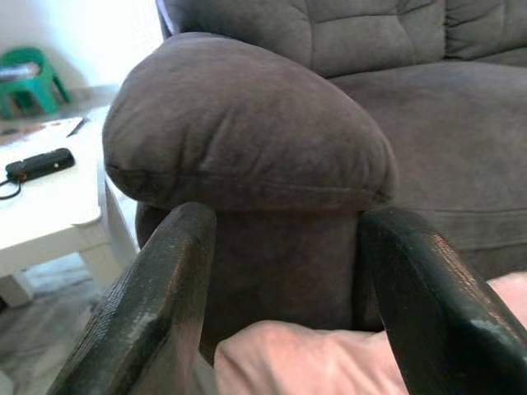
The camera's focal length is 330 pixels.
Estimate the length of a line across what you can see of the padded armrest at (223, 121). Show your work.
True size ≈ 22.5 cm
Endpoints: (107, 120), (375, 123)
Size in the image = sqrt((375 - 107)^2 + (123 - 120)^2) = 268 px
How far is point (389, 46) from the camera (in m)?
0.78
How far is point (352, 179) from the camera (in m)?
0.27
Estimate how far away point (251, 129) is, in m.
0.24
